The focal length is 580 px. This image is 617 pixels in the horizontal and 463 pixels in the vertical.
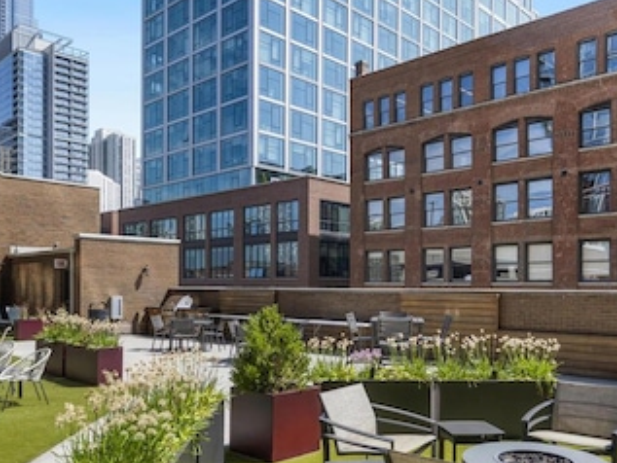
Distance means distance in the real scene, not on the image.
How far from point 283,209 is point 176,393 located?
40.0 m

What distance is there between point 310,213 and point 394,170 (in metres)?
9.28

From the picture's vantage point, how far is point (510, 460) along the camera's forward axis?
14.1ft

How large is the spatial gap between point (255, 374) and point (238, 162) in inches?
1913

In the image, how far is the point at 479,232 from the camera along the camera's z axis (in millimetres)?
30392

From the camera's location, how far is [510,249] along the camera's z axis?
2940 centimetres

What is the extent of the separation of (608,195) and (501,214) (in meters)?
5.16

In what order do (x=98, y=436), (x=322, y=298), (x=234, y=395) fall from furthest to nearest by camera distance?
(x=322, y=298) > (x=234, y=395) > (x=98, y=436)

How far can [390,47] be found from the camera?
69.2 meters

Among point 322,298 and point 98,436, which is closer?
point 98,436

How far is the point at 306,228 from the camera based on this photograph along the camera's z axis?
4285 cm

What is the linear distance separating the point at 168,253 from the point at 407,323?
469 inches

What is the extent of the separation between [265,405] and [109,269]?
659 inches

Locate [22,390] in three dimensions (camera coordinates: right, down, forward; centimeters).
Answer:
(-522, 291, 1039)

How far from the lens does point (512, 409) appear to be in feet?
22.8

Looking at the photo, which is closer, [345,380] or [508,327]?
[345,380]

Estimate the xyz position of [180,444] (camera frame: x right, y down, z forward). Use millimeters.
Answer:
(-888, 1479, 3899)

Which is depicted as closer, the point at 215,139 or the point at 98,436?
the point at 98,436

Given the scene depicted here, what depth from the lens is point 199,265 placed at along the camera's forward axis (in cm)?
5140

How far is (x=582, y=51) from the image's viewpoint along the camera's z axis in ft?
91.7

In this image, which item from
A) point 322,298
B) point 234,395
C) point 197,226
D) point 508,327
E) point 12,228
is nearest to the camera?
point 234,395

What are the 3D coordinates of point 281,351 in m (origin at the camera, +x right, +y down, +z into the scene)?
(-0.31, 1.36, 6.45)

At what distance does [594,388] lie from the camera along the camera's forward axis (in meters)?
5.76
